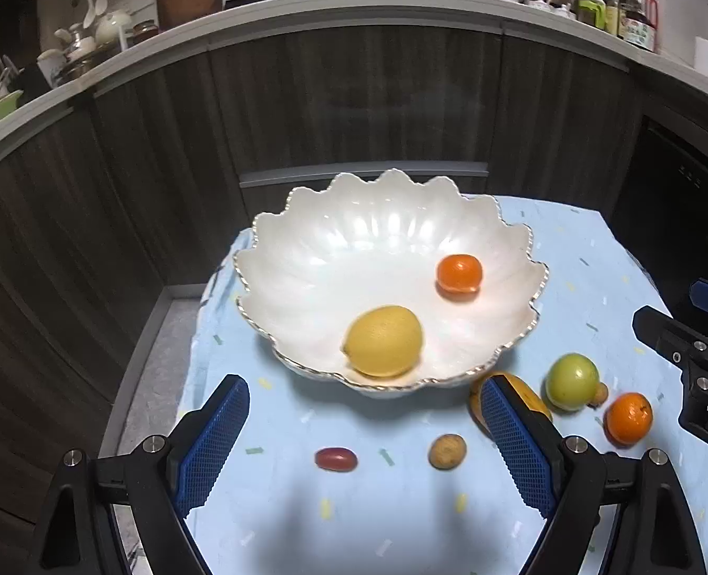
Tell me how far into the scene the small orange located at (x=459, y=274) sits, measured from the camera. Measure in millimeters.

293

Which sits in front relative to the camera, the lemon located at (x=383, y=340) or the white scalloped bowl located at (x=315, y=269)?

lemon

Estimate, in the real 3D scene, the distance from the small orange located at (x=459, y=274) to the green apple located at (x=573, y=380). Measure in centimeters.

14.4

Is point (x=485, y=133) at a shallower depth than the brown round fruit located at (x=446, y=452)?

no

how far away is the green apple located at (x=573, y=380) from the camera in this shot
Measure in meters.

0.202

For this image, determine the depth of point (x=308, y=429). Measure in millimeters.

234

